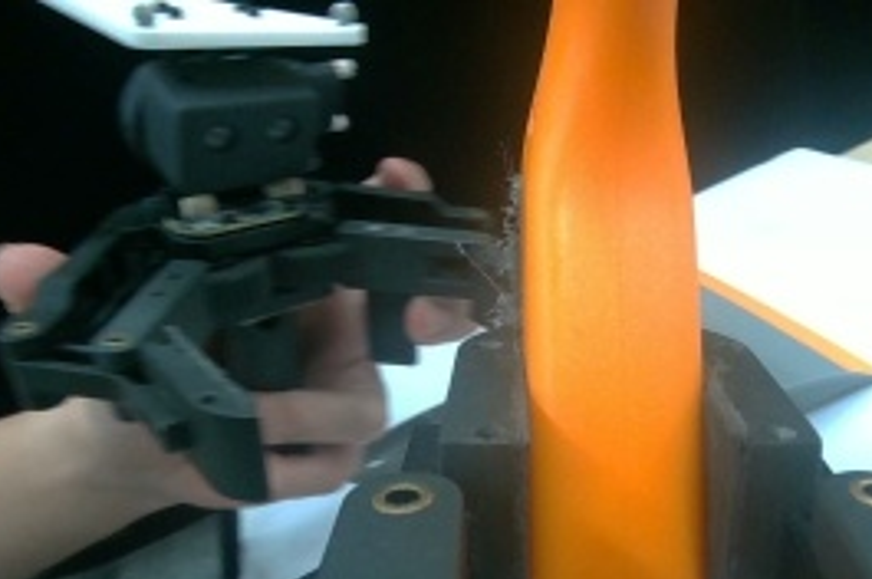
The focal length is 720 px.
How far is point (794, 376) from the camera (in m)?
0.35
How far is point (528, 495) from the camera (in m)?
0.08
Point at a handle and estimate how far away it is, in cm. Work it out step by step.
Position in the image: (613, 396)
Endpoints: (528, 395), (703, 394)
Span in pixels = √((703 - 528)² + (395 - 394)²) = 175 px
Physical span ≈ 2.1 cm
Depth = focal length · physical span / span in pixels = 720 · 2.1 / 175 = 8.6 cm
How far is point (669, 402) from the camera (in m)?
0.08
